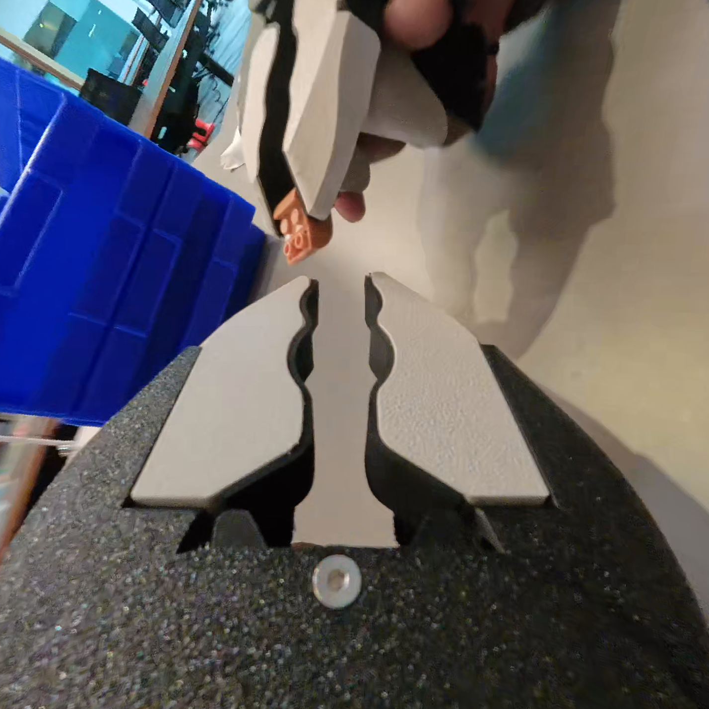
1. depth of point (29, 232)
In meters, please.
0.233 m
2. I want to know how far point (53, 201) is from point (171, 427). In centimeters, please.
25.5 cm
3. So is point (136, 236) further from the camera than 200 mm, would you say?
yes
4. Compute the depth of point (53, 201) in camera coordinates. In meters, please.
0.240 m
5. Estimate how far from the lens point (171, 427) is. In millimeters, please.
76 mm
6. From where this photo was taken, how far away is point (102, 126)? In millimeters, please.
258 mm
